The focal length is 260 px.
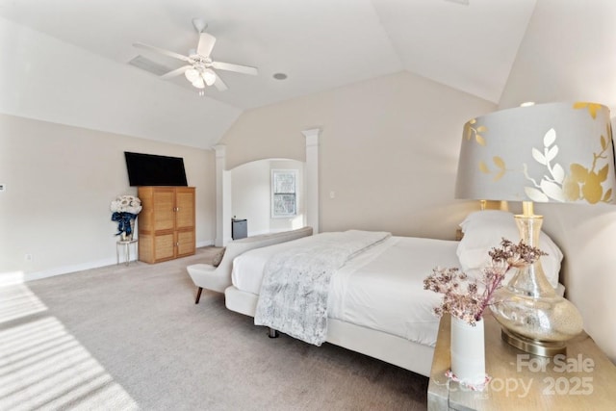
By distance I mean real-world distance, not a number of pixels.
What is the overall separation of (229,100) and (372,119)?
285 cm

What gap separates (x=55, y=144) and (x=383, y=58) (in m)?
5.16

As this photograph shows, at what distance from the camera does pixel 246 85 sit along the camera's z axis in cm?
441

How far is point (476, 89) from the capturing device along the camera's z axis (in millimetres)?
3258

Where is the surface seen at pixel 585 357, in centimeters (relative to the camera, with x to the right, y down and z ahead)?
(91, 50, 85)

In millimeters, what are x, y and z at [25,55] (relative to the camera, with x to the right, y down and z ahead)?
(-3443, -1830, 3158)

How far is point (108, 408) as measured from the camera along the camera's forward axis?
1.52m

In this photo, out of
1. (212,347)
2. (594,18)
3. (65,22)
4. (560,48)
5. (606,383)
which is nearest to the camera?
(606,383)

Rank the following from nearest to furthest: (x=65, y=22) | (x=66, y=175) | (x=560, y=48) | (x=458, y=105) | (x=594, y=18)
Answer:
(x=594, y=18), (x=560, y=48), (x=65, y=22), (x=458, y=105), (x=66, y=175)

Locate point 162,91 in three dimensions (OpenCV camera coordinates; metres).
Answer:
(-2.54, -1.98, 4.51)

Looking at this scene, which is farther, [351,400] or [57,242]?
[57,242]

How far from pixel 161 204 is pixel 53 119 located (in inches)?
77.6

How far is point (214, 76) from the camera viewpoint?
9.50ft

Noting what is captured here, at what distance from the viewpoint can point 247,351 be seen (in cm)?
207

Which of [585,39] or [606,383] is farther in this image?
[585,39]

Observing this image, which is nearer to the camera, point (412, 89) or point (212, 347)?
point (212, 347)

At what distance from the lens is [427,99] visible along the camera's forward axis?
378 centimetres

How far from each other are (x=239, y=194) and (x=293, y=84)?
419 centimetres

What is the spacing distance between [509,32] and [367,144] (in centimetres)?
231

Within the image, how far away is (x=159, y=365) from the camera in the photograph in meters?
1.91

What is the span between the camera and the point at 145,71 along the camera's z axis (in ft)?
13.3

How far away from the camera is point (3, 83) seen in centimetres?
334

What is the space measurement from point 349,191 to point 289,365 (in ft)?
9.86
